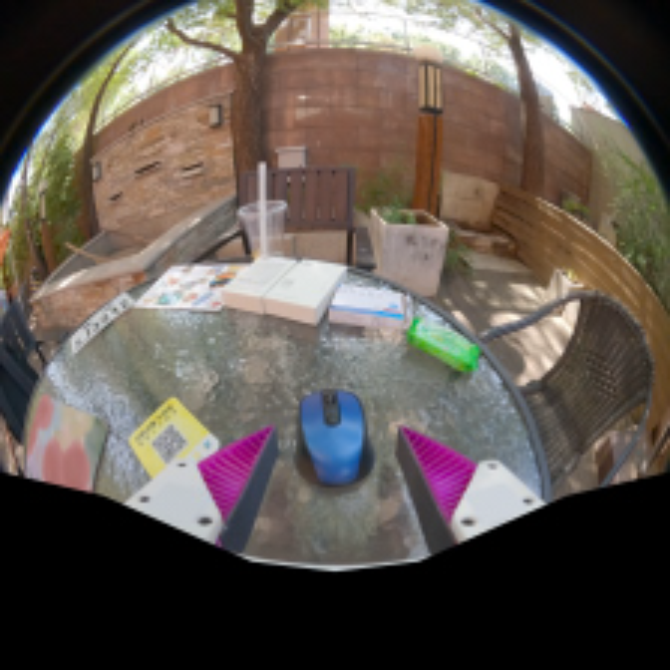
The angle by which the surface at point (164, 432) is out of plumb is 89°.
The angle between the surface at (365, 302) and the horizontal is 3°.
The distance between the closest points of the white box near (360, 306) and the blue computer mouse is 0.13m.
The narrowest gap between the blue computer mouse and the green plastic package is 0.11m.
